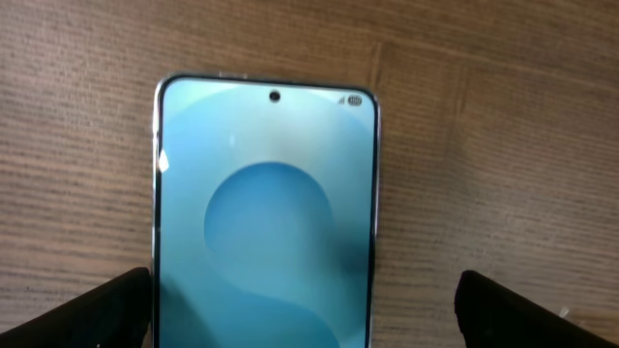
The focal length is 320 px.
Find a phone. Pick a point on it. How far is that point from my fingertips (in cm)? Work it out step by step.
Where the fingertips would meet: at (306, 286), depth ≈ 9.5 cm
Phone: at (265, 143), depth ≈ 9.9 cm
Forward = object depth − fingertip depth = 9.9 − 9.5 = 0.4 cm
Right of the fingertips ≈ -1.3 cm
Down from the fingertips ≈ -4.4 cm
Total distance = √(forward² + right² + down²) = √(0.4² + (-1.3)² + (-4.4)²) = 4.6 cm
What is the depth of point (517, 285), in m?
0.13
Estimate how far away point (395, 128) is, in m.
0.12
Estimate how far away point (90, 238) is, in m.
0.10
